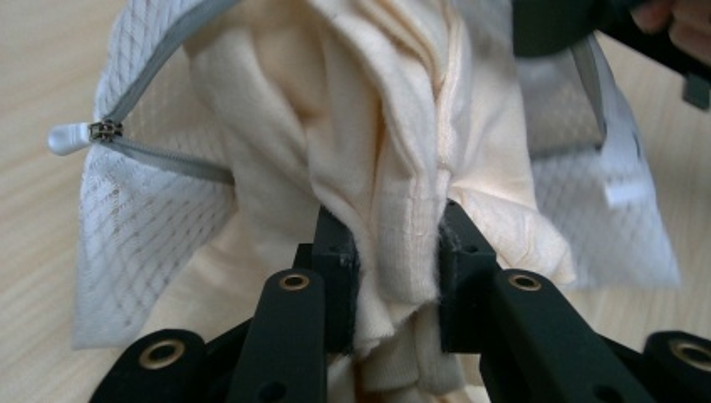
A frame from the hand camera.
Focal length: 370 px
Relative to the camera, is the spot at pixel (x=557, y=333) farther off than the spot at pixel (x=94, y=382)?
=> No.
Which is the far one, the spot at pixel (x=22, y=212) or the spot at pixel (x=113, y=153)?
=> The spot at pixel (x=22, y=212).
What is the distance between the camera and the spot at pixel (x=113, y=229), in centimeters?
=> 11.2 centimetres.
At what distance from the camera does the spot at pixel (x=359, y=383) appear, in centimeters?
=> 8.4 centimetres.
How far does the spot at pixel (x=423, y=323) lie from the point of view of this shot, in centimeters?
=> 7.9 centimetres.
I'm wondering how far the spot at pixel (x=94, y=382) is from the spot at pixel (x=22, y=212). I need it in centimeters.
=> 8.4 centimetres.
